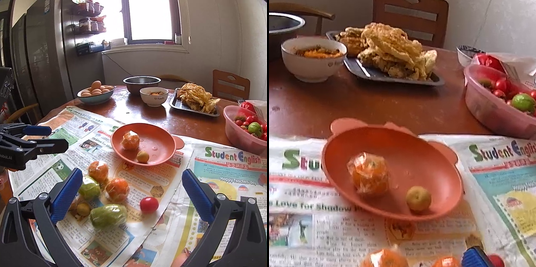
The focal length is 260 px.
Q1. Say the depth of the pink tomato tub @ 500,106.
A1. about 42.4 cm

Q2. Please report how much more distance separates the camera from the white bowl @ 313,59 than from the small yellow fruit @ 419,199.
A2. about 12.9 cm

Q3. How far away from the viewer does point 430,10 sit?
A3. about 123.7 cm

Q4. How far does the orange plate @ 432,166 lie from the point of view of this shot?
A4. about 32.2 cm

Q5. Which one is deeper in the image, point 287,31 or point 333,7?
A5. point 333,7

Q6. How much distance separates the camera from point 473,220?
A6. about 28.8 cm

